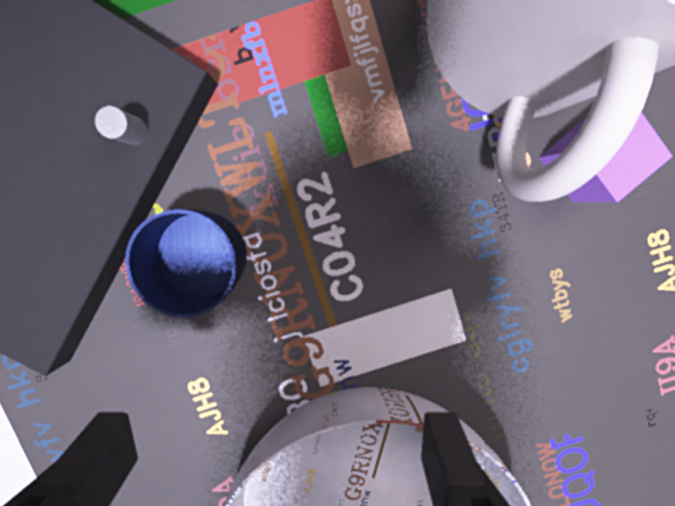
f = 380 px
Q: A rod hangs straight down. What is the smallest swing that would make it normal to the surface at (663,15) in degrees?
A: 90
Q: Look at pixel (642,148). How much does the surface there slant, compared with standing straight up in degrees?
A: 90
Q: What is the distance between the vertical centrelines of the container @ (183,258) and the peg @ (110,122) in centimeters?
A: 5.2
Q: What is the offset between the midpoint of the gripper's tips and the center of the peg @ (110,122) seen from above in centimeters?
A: 10.7
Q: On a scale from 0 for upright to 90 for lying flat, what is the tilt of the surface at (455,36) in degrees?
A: 0
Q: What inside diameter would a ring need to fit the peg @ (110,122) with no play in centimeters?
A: 1.0
